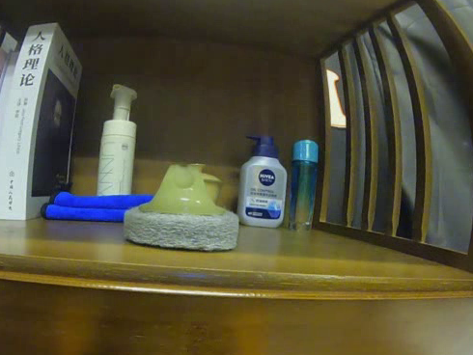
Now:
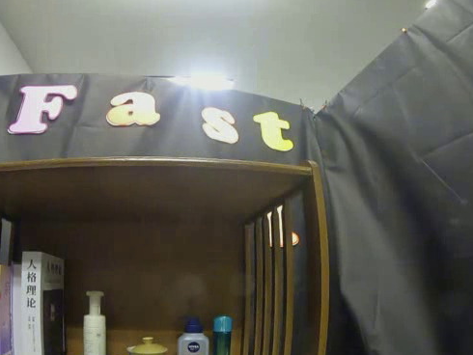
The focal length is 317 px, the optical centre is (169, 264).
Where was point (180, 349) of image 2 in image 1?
[247, 180]
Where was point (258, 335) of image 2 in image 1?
[349, 180]
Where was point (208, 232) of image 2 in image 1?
[275, 60]
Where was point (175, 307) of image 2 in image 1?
[231, 138]
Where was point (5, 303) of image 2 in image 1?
out of view
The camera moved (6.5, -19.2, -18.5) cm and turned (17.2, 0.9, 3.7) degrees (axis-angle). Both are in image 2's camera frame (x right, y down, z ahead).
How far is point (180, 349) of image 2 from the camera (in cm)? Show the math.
Match in image 1: (247, 180)
Lens distortion: too large to triangulate
Depth by eye ≈ 57.8 cm
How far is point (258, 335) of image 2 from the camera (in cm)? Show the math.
Match in image 1: (349, 180)
Lens distortion: too large to triangulate
Depth by eye ≈ 56.8 cm
